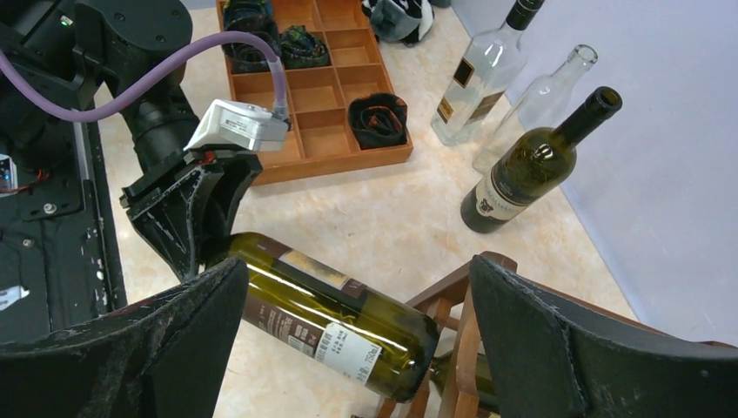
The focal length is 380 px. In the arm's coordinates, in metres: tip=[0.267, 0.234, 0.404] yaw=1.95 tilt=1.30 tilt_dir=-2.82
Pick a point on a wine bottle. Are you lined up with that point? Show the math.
Wine bottle: at (359, 331)
Where the gripper would land if lowered vertically: (321, 322)
Error right in the image ≈ 0.029 m
Error up in the image ≈ -0.006 m
Image right, in the arm's axes = (cos(yaw), sin(yaw)) = (cos(1.95), sin(1.95)) = (-0.370, 0.929)
Image up, in the arm's axes = (-sin(yaw), cos(yaw)) = (-0.929, -0.370)
Move = error right × image right + error up × image up = 0.029 × (-0.370, 0.929) + (-0.006) × (-0.929, -0.370) = (-0.005, 0.029) m
New position = tip + move = (0.267, 0.234) + (-0.005, 0.029) = (0.262, 0.263) m
Length of the move = √((-0.005)² + 0.029²) = 0.029 m
Lined up (within 0.02 m)? 0.029 ≥ 0.02, so no
